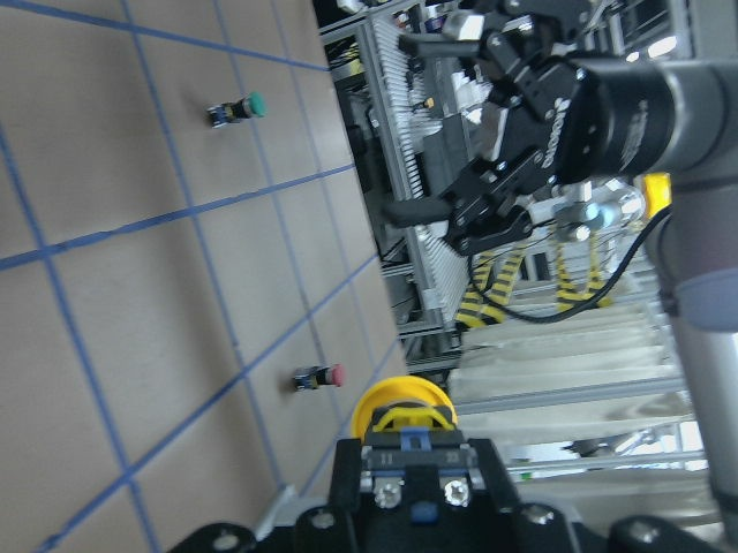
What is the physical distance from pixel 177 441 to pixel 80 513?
0.141 metres

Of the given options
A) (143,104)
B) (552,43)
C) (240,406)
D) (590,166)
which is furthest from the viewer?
(240,406)

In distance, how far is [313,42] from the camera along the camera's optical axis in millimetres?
1265

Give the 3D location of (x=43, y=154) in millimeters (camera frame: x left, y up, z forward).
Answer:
(321, 121, 521)

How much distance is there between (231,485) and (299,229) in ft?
1.598

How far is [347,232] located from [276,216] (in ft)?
1.092

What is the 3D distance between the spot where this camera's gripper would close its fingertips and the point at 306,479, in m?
0.778

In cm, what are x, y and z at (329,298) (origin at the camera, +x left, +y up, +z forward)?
(8.8, -4.1, 109.1)

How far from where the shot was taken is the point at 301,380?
89.8cm

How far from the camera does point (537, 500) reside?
0.361ft

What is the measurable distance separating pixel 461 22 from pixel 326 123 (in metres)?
1.053

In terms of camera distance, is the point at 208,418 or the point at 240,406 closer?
the point at 208,418

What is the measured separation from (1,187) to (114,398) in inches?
8.93

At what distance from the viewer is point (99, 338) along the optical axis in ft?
1.787

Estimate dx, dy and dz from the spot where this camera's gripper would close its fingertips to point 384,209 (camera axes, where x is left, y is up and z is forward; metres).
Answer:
(0.005, 0.097, 0.144)

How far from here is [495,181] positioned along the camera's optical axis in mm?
301

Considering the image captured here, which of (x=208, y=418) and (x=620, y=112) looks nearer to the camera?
(x=620, y=112)

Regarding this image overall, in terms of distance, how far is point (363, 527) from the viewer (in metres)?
0.110

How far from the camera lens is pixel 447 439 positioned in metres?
0.146

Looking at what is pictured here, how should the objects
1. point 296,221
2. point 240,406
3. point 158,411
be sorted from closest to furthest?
point 158,411, point 240,406, point 296,221

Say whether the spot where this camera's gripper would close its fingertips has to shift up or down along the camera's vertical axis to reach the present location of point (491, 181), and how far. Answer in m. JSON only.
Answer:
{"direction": "up", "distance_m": 0.113}

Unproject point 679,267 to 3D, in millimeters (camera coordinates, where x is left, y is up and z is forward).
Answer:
(-231, 8, 401)

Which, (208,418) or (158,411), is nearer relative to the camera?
(158,411)

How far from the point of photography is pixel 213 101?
822 millimetres

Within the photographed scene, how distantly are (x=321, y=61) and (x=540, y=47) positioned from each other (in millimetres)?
1123

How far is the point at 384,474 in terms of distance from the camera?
0.133 m

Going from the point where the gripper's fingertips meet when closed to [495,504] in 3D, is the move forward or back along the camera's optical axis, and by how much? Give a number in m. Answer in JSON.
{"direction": "back", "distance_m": 0.046}
